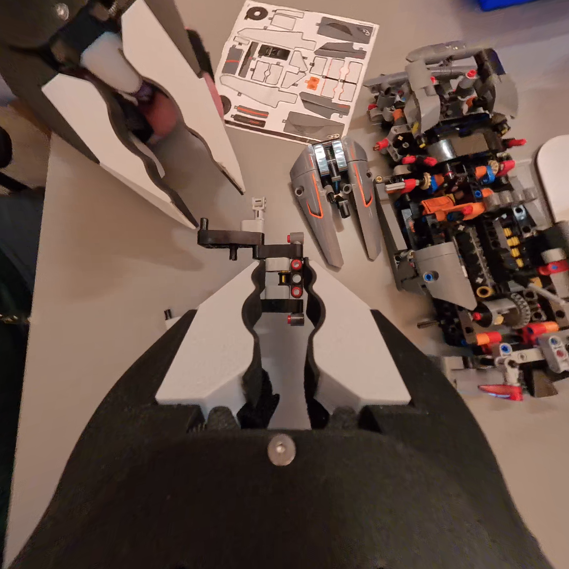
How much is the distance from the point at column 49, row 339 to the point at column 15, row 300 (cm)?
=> 10.0 centimetres
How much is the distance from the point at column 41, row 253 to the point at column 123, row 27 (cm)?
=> 19.9 centimetres
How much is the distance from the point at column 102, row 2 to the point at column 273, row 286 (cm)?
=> 17.3 centimetres
